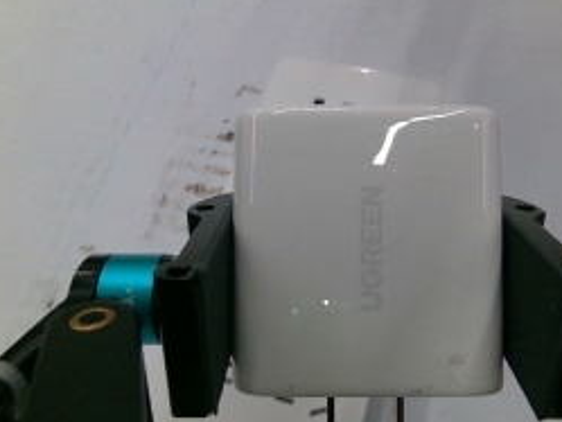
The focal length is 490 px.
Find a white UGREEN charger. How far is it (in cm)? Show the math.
Location: (366, 197)
Edge pixels: (235, 251), (499, 251)
Size in the image = 499 − 235 = 264 px
Physical size ≈ 4.7 cm
Depth = focal length × physical size ÷ size in the image = 490 × 4.7 ÷ 264 = 8.7 cm
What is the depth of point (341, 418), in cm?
17.6
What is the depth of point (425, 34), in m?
0.30
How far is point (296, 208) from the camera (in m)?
0.09
